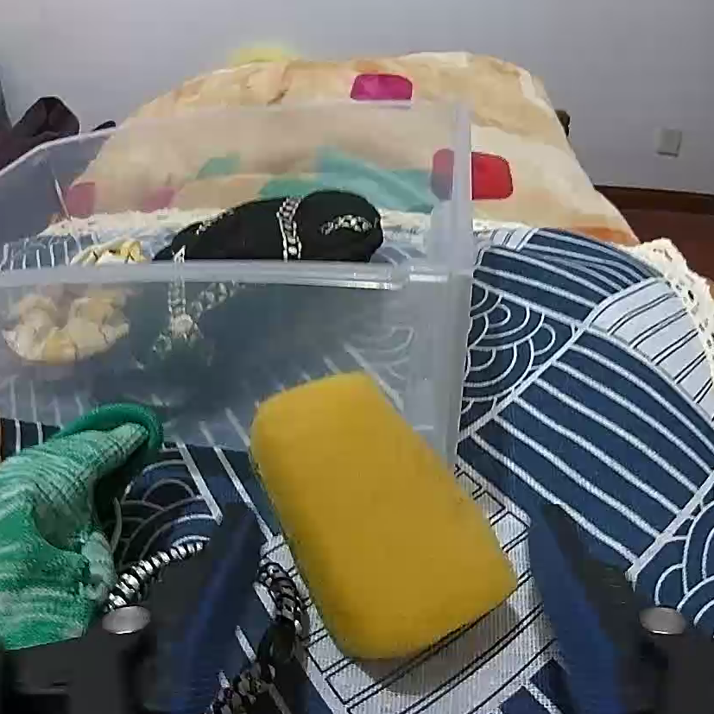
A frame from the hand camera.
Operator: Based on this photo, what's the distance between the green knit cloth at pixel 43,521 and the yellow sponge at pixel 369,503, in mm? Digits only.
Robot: 74
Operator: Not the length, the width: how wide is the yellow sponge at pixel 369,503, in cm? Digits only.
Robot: 3.8
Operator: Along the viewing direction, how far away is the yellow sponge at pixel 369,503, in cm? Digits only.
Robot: 10.6
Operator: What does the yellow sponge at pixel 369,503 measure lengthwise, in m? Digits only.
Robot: 0.063
